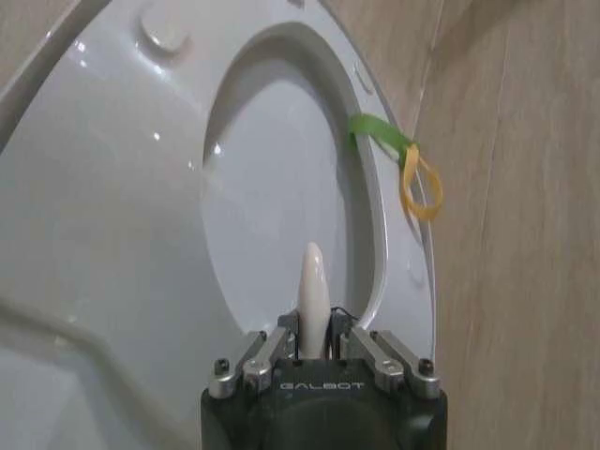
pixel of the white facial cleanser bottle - no white facial cleanser bottle in view
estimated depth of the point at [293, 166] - 37.3 centimeters
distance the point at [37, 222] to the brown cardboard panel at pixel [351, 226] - not in frame
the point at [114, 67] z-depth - 19.5 centimeters
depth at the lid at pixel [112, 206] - 18.7 centimeters
